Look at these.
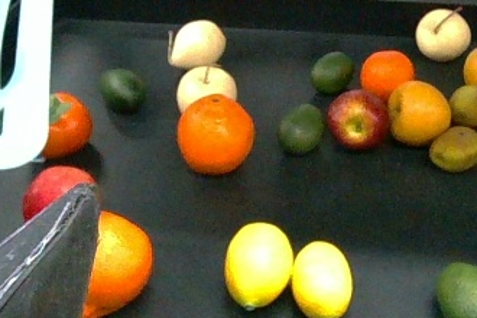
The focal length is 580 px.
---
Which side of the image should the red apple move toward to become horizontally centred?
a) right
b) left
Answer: b
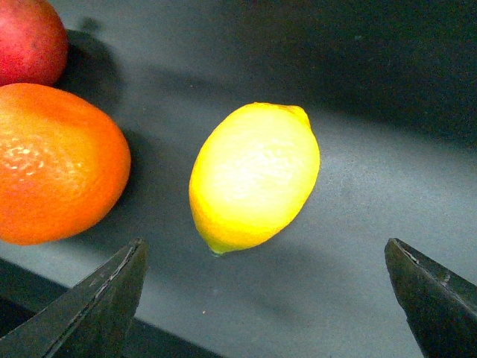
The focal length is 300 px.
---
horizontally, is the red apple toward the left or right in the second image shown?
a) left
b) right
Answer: a
